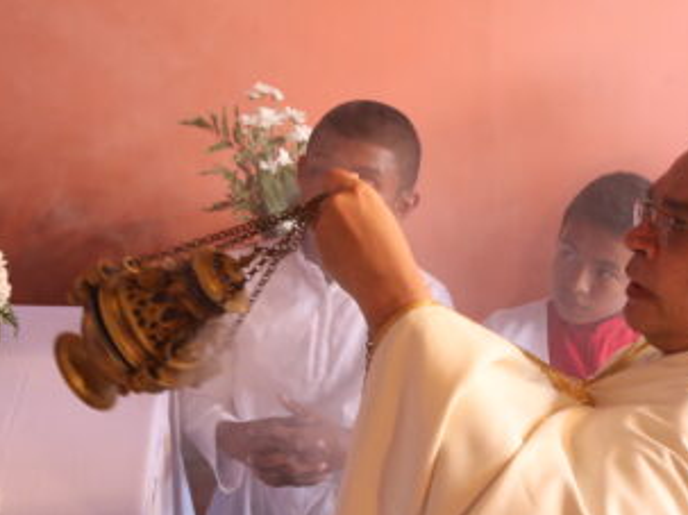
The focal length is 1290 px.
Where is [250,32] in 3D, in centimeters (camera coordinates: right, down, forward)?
(-33, -80, 459)

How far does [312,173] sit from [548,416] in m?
1.99

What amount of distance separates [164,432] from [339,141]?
103cm

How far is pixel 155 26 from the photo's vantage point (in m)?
4.51

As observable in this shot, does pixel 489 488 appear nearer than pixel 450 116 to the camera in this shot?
Yes

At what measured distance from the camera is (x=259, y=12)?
458 centimetres

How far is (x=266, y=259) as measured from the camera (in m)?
1.95

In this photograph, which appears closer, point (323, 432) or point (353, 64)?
point (323, 432)

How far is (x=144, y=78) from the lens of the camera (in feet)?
14.9

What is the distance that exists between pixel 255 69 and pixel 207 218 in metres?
0.57

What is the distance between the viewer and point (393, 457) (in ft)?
5.42

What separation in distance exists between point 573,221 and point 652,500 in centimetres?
261

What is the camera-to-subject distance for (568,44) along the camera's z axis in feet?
15.9

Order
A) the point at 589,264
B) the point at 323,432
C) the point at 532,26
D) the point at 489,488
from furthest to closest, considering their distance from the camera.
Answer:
the point at 532,26 → the point at 589,264 → the point at 323,432 → the point at 489,488

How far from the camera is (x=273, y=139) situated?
4.11 metres

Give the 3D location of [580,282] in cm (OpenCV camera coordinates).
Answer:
(73, 8, 404)

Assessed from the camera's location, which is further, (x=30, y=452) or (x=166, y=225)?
(x=166, y=225)

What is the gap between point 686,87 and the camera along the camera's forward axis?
16.4 ft

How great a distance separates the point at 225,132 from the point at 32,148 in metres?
0.69

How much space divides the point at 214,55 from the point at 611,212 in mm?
1533

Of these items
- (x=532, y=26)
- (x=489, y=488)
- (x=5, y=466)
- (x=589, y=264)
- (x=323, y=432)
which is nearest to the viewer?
(x=489, y=488)

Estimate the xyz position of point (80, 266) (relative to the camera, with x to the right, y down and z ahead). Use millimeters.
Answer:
(-958, 32, 4685)

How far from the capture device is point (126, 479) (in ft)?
8.42
